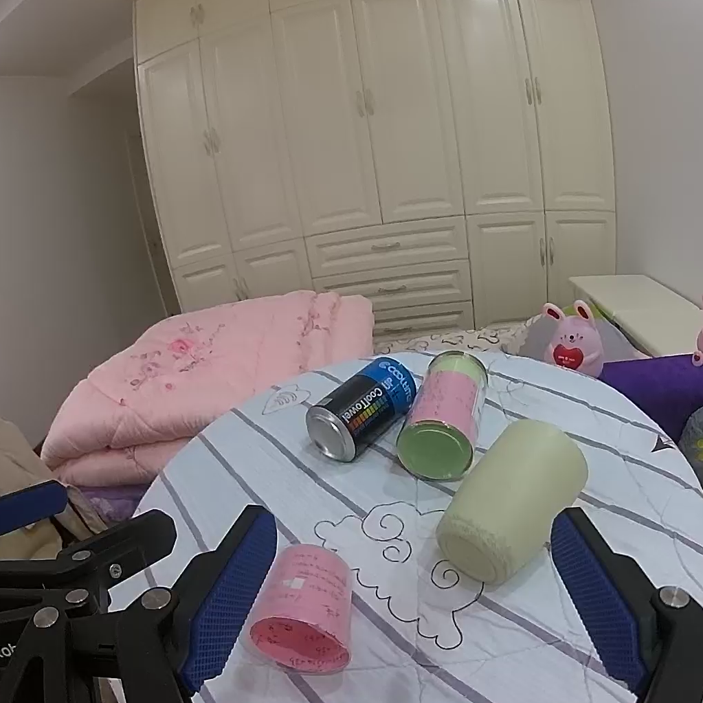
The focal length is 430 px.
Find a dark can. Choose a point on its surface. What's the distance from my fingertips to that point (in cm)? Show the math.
Where the fingertips would meet: at (415, 519), depth ~ 12.9 cm
Dark can: at (361, 409), depth ~ 39.8 cm
Ahead = object depth - fingertip depth = 39.8 - 12.9 = 26.9 cm
Right of the fingertips ~ -4.8 cm
Down from the fingertips ~ -2.9 cm
Total distance = sqrt(ahead**2 + right**2 + down**2) = sqrt(26.9**2 + (-4.8)**2 + (-2.9)**2) = 27.5 cm
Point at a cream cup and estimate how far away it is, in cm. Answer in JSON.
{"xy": [512, 499], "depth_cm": 25.7}
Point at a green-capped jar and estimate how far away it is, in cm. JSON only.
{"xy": [444, 416], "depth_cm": 34.8}
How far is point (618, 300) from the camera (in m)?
1.385
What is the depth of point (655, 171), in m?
1.333
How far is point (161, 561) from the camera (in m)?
0.304
